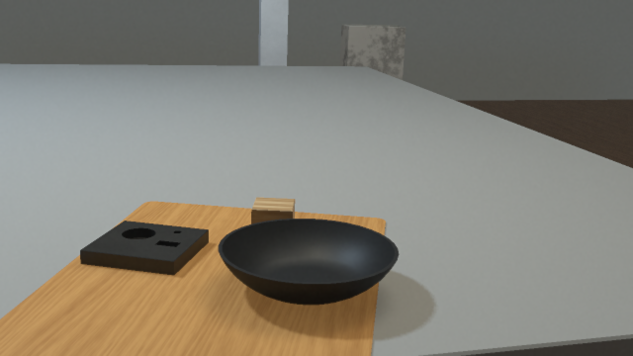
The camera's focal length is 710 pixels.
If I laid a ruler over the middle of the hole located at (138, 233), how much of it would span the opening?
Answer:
0.029 m
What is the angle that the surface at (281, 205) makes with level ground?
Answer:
1 degree
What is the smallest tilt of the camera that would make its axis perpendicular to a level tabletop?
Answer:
75 degrees
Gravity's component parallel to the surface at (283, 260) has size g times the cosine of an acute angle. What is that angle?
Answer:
61 degrees
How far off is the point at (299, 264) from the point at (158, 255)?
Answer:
0.115 m
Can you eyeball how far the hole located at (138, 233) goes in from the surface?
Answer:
0.009 m
